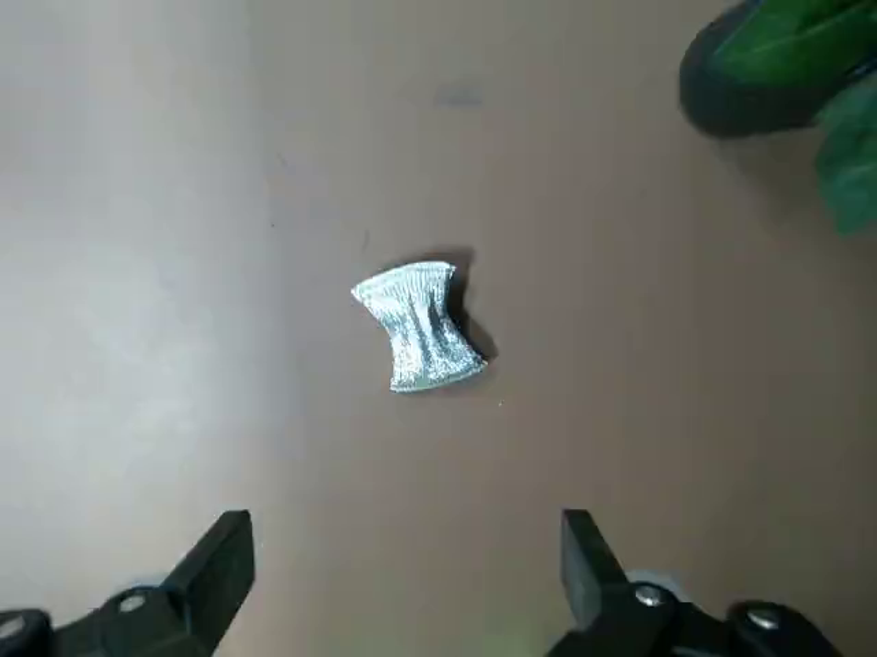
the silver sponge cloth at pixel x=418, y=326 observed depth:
47.7 cm
